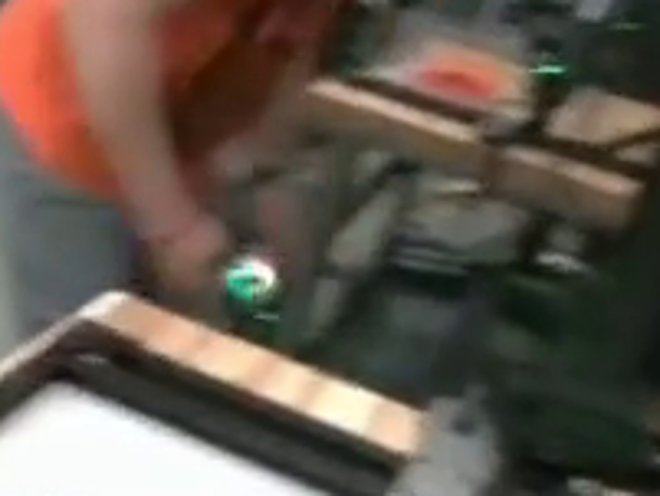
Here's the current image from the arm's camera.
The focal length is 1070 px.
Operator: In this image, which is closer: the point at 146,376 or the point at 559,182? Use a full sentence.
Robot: Between the point at 146,376 and the point at 559,182, the one closer to the camera is the point at 146,376.
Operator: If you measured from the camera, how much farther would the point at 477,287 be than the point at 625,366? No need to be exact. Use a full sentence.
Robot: The distance from the camera to the point at 477,287 minus the distance to the point at 625,366 comes out to 2.4 m.
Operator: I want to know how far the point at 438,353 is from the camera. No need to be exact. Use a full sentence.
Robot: Along the camera's viewing axis, the point at 438,353 is 2.9 m out.
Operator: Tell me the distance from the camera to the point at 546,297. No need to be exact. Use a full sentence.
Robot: The point at 546,297 lies at roughly 3.0 m from the camera.
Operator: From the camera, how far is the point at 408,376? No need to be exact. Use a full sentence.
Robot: From the viewpoint of this photo, the point at 408,376 is 2.7 m away.
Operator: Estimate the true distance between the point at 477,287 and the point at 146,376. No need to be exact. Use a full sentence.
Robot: A string stretched from the point at 477,287 to the point at 146,376 would measure 2.3 m.
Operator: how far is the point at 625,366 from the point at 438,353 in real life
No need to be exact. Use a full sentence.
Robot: In the real scene, the point at 438,353 and the point at 625,366 are separated by 2.2 m, point to point.
